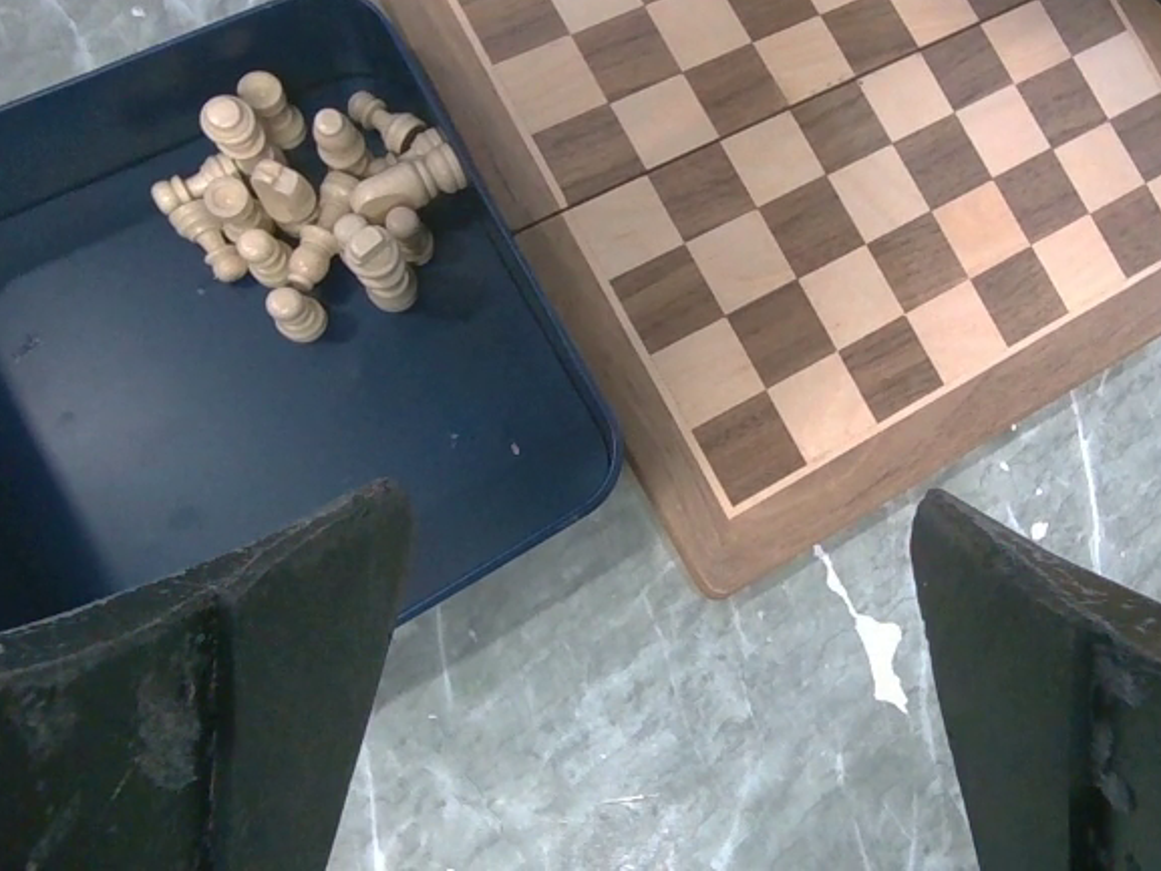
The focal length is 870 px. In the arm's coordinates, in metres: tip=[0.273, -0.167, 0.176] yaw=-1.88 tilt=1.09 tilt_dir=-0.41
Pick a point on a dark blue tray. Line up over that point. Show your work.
Dark blue tray: pixel (45, 409)
Spot straight below the gripper: (590, 530)
Error right in the image: about -0.183 m
Error up in the image: about 0.036 m
Image right, in the arm's axes = (cos(yaw), sin(yaw)) = (cos(-1.88), sin(-1.88)) = (-0.304, -0.953)
Image up, in the arm's axes = (-sin(yaw), cos(yaw)) = (0.953, -0.304)
Move = error right * image right + error up * image up = -0.183 * (-0.304, -0.953) + 0.036 * (0.953, -0.304) = (0.090, 0.163) m
Goal = tip + move = (0.273, -0.167) + (0.090, 0.163) = (0.363, -0.004) m
Distance to move = sqrt(0.090^2 + 0.163^2) = 0.186 m
Lined up already (within 0.02 m)? 0.186 >= 0.02, so no
